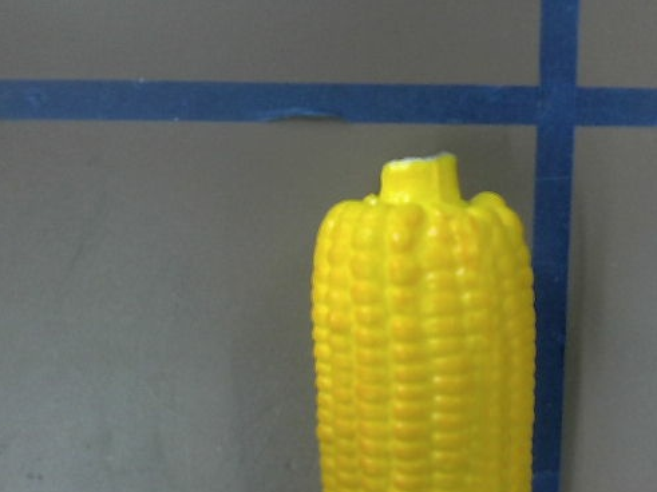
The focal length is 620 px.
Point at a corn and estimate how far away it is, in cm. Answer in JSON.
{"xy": [423, 314], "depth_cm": 12.5}
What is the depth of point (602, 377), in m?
0.173
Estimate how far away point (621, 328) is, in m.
0.170
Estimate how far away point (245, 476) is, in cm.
17.5
